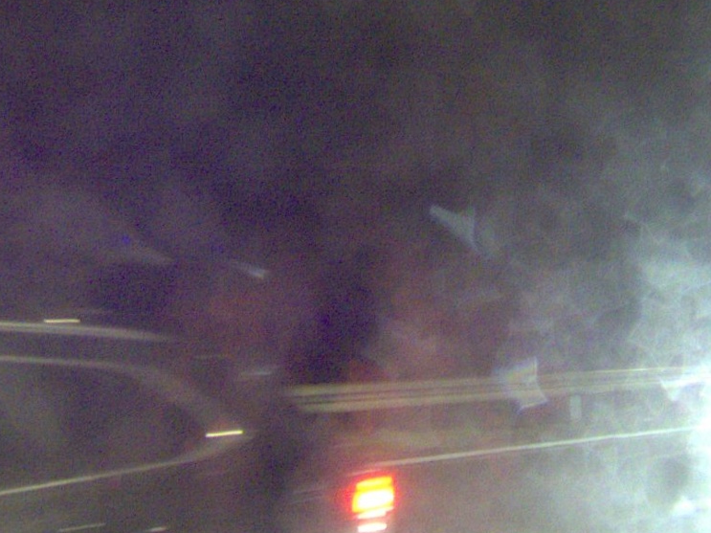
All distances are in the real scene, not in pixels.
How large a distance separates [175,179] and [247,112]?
1.84 m

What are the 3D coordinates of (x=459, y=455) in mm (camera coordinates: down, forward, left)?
(2015, 10397, -1164)

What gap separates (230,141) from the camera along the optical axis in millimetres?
20891

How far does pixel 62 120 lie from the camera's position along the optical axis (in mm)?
12863

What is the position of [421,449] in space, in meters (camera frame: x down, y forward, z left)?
(1.92, 10.27, -0.73)

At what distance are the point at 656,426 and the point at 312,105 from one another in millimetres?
11012

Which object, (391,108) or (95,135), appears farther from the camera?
(391,108)

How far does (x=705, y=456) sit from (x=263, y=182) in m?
13.6

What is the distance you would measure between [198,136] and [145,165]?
23.0 feet

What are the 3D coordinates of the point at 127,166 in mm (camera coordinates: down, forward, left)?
(-1386, 14044, 3277)

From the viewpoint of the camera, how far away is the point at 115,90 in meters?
15.8

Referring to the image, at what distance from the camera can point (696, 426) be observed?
12942 millimetres

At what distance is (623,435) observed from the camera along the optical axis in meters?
12.1

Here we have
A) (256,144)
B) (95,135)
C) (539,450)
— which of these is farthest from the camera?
(256,144)

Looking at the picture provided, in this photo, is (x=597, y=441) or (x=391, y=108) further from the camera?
(x=391, y=108)

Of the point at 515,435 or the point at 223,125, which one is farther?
the point at 223,125

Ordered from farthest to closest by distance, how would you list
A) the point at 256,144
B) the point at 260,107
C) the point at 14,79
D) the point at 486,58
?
the point at 256,144, the point at 260,107, the point at 14,79, the point at 486,58

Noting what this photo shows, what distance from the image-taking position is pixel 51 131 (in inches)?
497

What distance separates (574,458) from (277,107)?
12871 millimetres

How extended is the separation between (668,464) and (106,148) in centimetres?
832

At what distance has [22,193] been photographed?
12662mm

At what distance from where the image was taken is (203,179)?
21935 millimetres

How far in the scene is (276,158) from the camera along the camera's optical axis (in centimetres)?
2158
